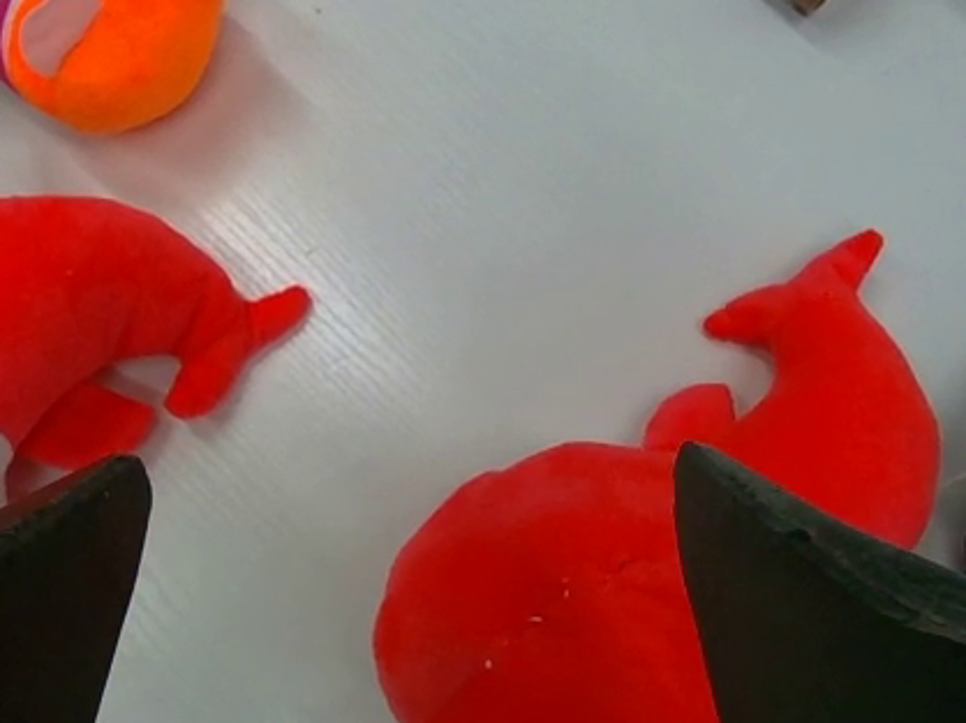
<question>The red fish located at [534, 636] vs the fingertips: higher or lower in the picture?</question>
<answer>In the picture, the red fish located at [534, 636] appears lower than the fingertips.</answer>
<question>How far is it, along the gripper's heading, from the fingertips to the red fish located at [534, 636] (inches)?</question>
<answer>0.2 inches from the fingertips.</answer>
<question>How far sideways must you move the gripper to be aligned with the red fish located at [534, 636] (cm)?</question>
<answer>Just about 2.8 centimeters to the right.</answer>
